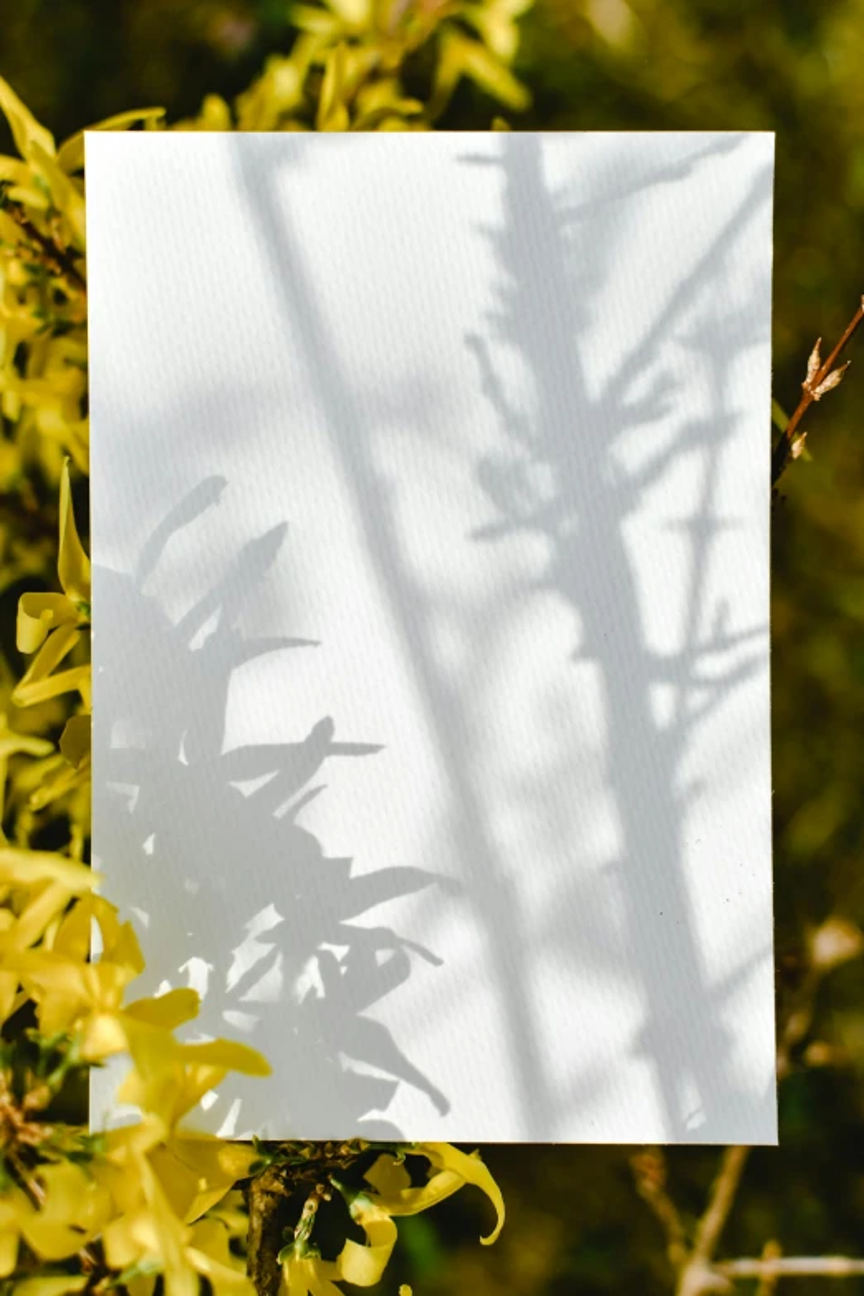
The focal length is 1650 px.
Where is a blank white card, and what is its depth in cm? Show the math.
Position in the image: (442, 621)
Edges: (393, 141), (492, 1134)
Size in the image = sqrt((492 - 393)^2 + (1134 - 141)^2) = 998 px
True size: about 18.2 cm
Depth = focal length * true size / size in the image = 1650 * 18.2 / 998 = 30.1 cm
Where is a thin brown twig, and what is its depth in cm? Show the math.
Position in the image: (810, 398)
Edges: (772, 485), (861, 298)
Size in the image = sqrt((861 - 772)^2 + (485 - 298)^2) = 207 px
True size: about 3.6 cm
Depth = focal length * true size / size in the image = 1650 * 3.6 / 207 = 28.7 cm
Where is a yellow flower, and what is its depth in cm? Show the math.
Position in the image: (436, 1185)
Edges: (366, 1176), (500, 1190)
Size in the image = sqrt((500 - 366)^2 + (1190 - 1176)^2) = 135 px
True size: about 2.3 cm
Depth = focal length * true size / size in the image = 1650 * 2.3 / 135 = 28.1 cm
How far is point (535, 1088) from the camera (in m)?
0.300
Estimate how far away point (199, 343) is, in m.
0.301
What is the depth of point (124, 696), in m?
0.299
